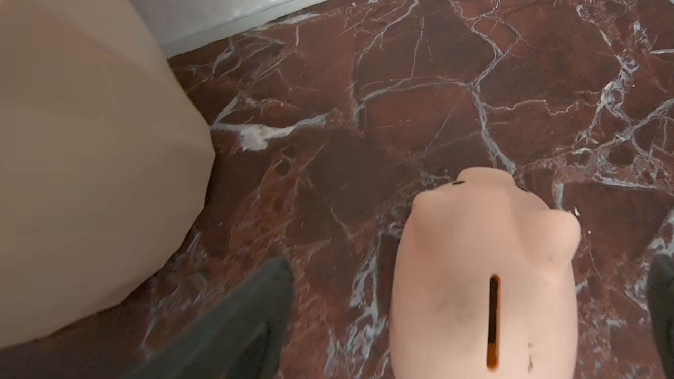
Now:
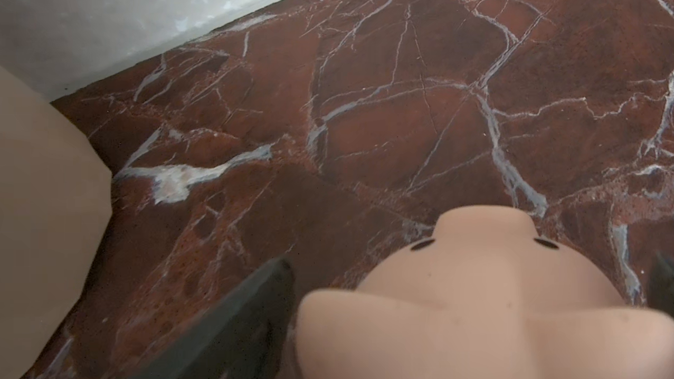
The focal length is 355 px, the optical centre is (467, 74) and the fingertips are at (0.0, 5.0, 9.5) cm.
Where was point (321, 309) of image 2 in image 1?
[423, 197]
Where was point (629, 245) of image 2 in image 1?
[563, 195]
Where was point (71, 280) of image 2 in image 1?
[200, 195]
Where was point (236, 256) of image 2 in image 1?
[308, 188]
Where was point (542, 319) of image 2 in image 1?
[522, 214]
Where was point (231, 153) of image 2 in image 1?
[296, 118]
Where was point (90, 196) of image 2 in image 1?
[206, 141]
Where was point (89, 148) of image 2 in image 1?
[192, 104]
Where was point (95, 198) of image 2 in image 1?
[208, 143]
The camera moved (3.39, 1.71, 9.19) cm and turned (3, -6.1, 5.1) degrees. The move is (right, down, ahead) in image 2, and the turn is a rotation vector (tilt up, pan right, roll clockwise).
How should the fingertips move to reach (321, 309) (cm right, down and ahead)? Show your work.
Match in image 1: (423, 197)
Lens distortion: small
Corrected for the turn = (423, 197) rotated by (-3, 6.1, -5.1) degrees = (473, 219)
Parallax in x = 473 − 321 = 152 px
Pixels from centre = 473 − 467 = 6 px
Depth = (focal length × move right − pixels from centre × move ahead) / parallax = (355 × 3.39 − 6 × 9.19) / 152 = (1203.45 − 55.14) / 152 = 1148.31 / 152 = 7.6 cm
Right of the camera ≈ -3.1 cm
Down from the camera ≈ 4.8 cm
Offset = (right, down, depth) − fingertips = (-3.1, 4.8, 7.6) − (0.0, 5.0, 9.5) = (-3.1, -0.2, -1.9) cm
Would closing now pinch that exact spot? maybe
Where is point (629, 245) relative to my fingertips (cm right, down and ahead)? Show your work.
Match in image 1: (563, 195)
Lens distortion: small
Corrected for the turn = (563, 195) rotated by (-3, 6.1, -5.1) degrees = (619, 210)
Parallax in y = 210 − 245 = -35 px
Pixels from centre = 210 − 74 = 136 px
Depth = (focal length × move down − pixels from centre × move ahead) / parallax = (355 × 1.71 − 136 × 9.19) / (-35) = (607.05 − 1249.84) / (-35) = -642.79 / (-35) = 18.4 cm
Right of the camera ≈ 8.5 cm
Down from the camera ≈ 8.3 cm
Offset = (right, down, depth) − fingertips = (8.5, 8.3, 18.4) − (0.0, 5.0, 9.5) = (8.5, 3.3, 8.9) cm
Would closing now pinch that exact spot? no
